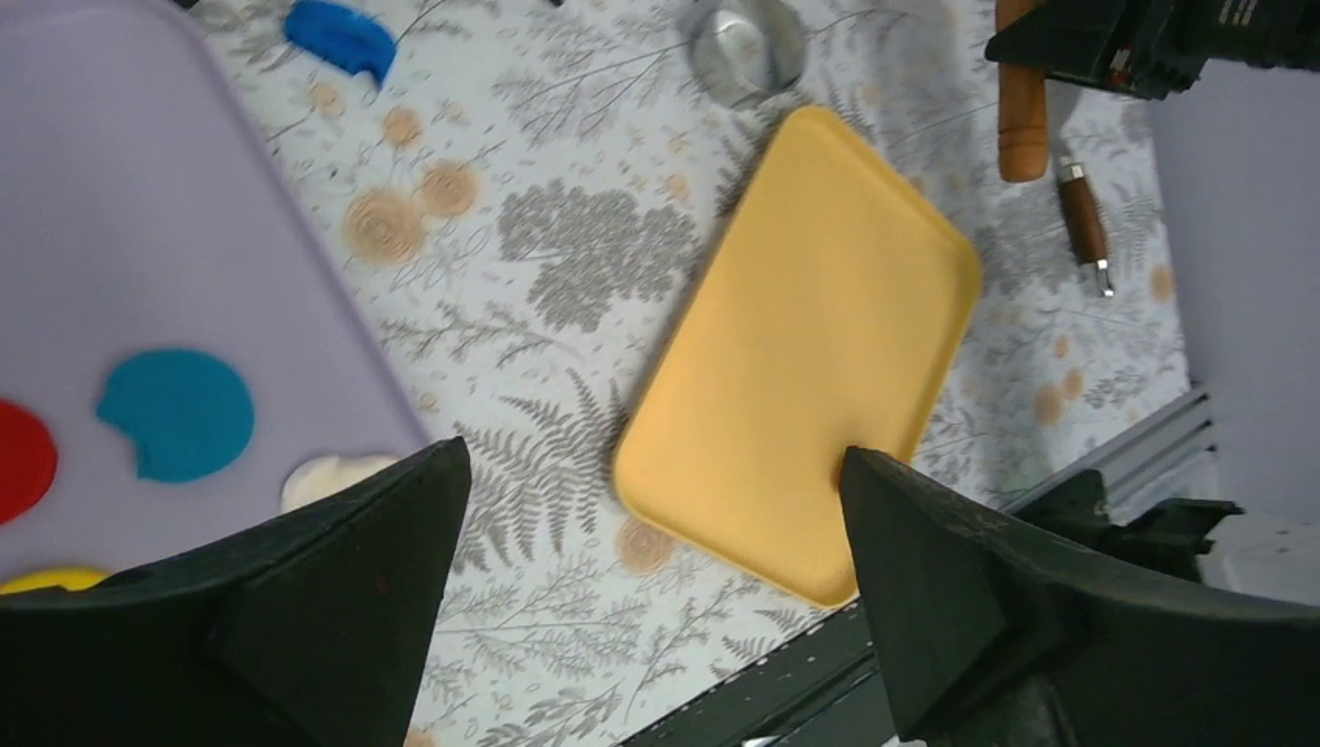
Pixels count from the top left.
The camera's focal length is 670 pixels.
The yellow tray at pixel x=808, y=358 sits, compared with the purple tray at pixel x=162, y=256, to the right in the photo.
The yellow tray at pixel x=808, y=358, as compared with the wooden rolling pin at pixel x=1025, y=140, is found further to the left in the image.
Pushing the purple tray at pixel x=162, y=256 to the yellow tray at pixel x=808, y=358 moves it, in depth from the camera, farther
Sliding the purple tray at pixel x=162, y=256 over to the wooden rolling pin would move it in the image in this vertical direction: up.
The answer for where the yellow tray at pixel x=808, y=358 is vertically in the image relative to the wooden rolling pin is down.
